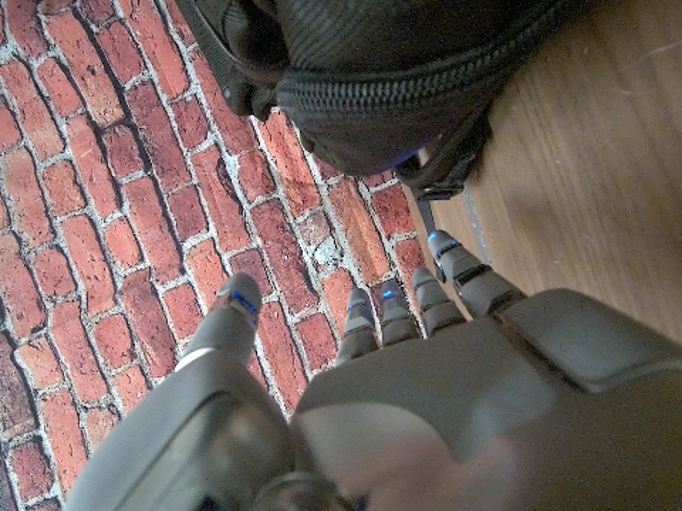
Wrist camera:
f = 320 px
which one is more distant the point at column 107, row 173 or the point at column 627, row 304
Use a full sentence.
Depth comparison of the point at column 107, row 173 and the point at column 627, row 304: the farther is the point at column 107, row 173.

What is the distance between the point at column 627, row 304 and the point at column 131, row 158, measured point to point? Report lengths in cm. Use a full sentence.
Between the point at column 627, row 304 and the point at column 131, row 158, the distance is 71.7 cm.

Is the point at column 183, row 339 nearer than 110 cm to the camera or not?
yes

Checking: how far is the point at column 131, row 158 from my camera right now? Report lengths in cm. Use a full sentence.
From where the picture was taken, the point at column 131, row 158 is about 60.3 cm away.

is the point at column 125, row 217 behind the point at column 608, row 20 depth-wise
yes

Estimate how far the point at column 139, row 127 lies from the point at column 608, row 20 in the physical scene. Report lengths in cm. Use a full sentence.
The point at column 139, row 127 lies at a distance from the point at column 608, row 20 of about 69.2 cm.

